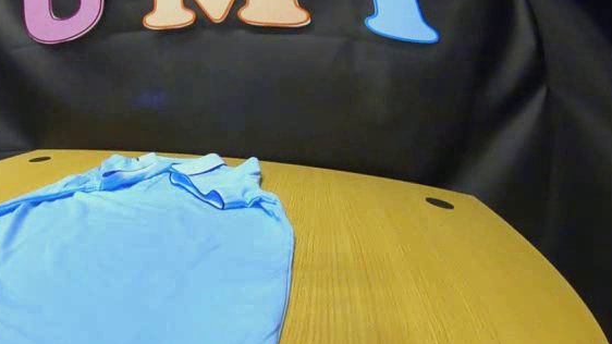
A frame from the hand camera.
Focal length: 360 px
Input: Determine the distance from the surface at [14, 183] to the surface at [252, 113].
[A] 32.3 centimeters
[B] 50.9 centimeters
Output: B
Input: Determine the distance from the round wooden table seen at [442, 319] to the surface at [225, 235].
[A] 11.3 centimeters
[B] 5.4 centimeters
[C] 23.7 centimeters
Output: C
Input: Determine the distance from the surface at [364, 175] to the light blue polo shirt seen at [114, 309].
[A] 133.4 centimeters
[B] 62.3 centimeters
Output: B
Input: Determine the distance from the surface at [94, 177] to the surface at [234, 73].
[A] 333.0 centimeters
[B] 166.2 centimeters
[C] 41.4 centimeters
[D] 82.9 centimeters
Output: C
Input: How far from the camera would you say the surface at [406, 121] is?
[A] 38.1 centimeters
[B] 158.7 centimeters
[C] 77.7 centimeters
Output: C
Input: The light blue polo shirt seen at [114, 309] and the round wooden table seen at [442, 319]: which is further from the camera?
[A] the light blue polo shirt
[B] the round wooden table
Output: B
